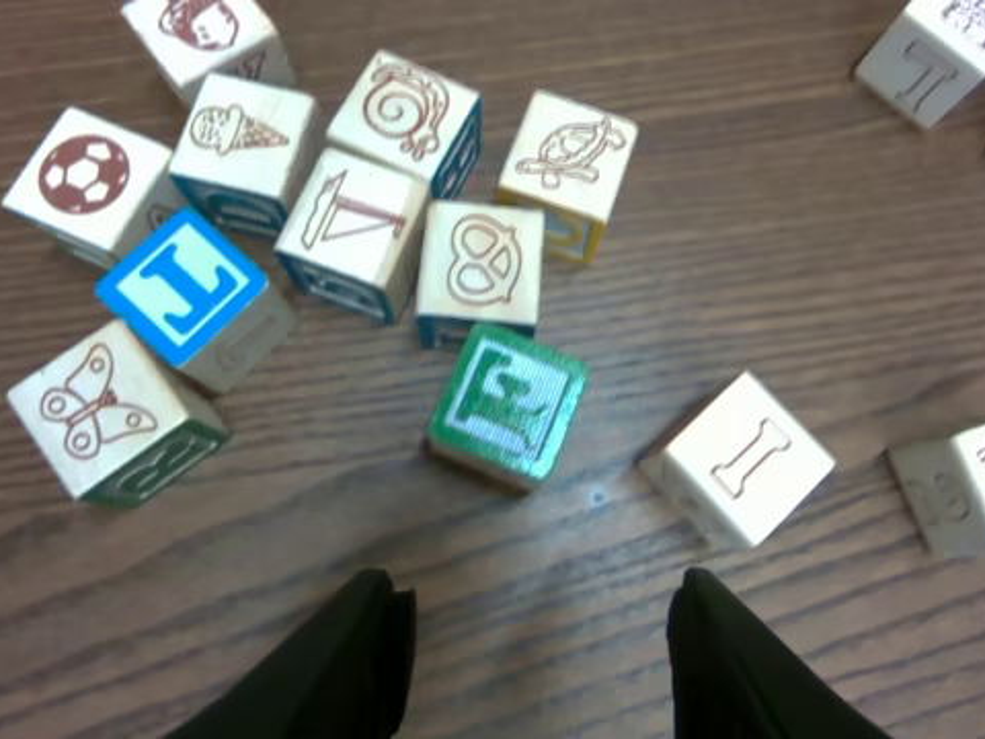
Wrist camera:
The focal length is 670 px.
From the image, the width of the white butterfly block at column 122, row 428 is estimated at 1.2 in.
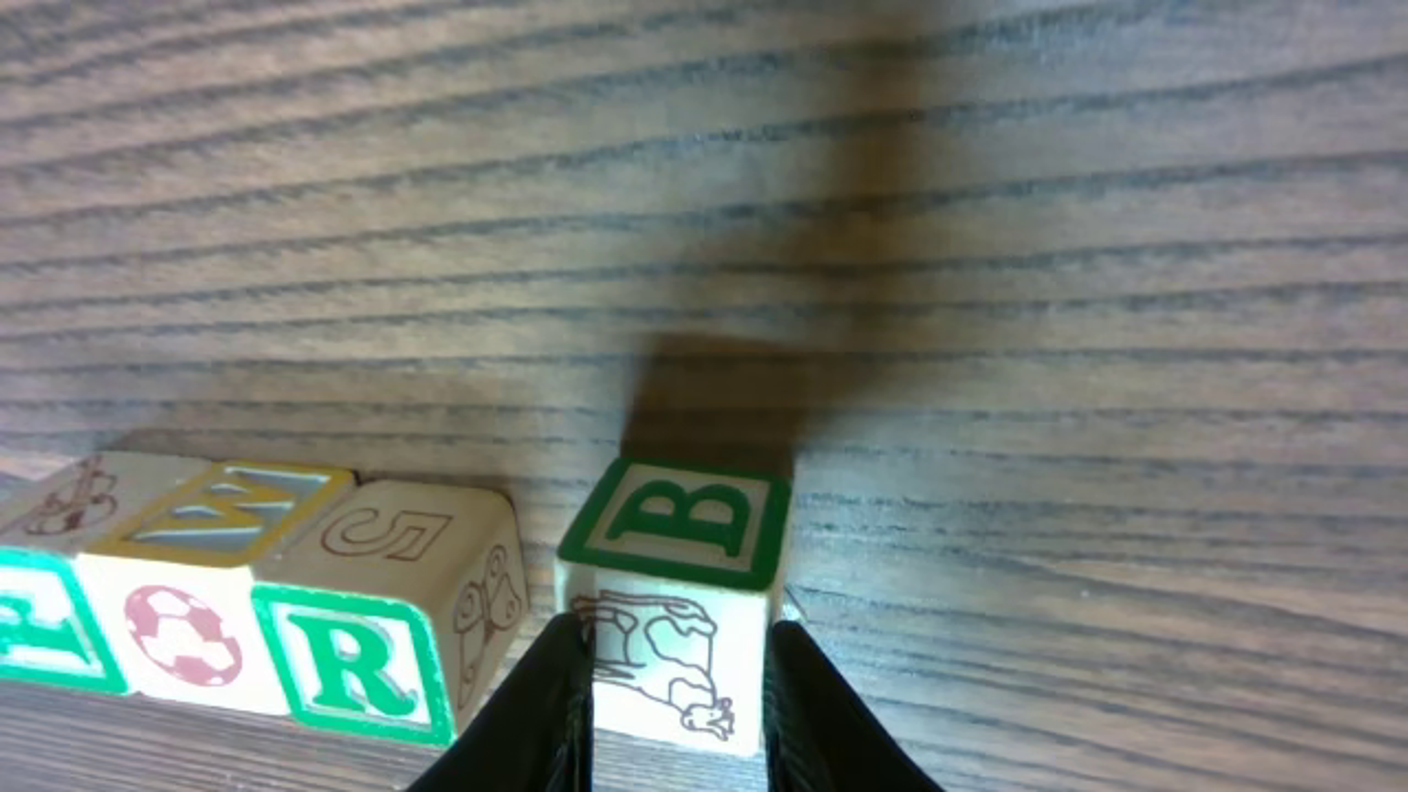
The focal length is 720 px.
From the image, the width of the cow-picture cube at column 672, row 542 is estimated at 1.1 in.
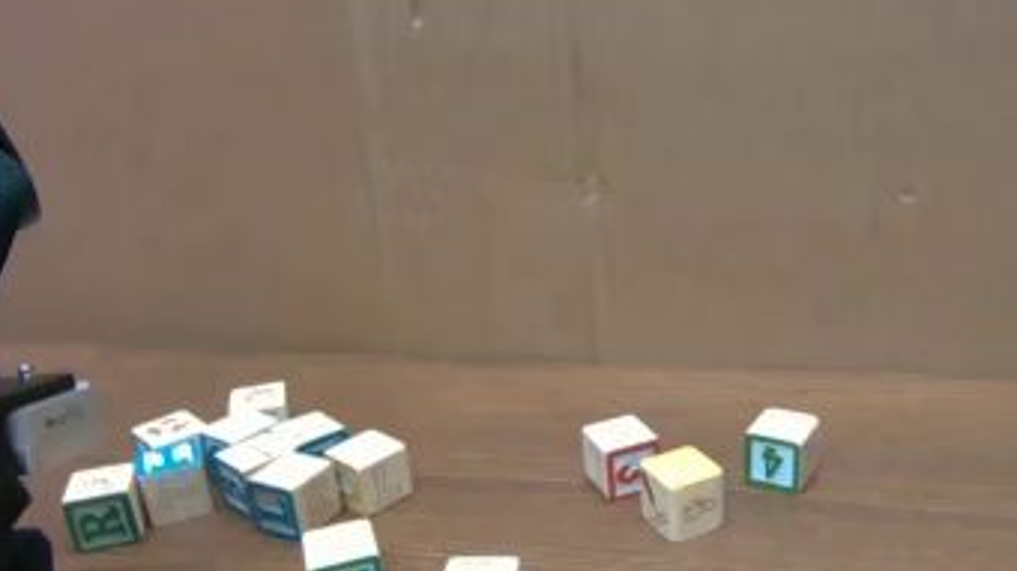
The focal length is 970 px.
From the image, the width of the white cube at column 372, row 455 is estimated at 1.4 in.
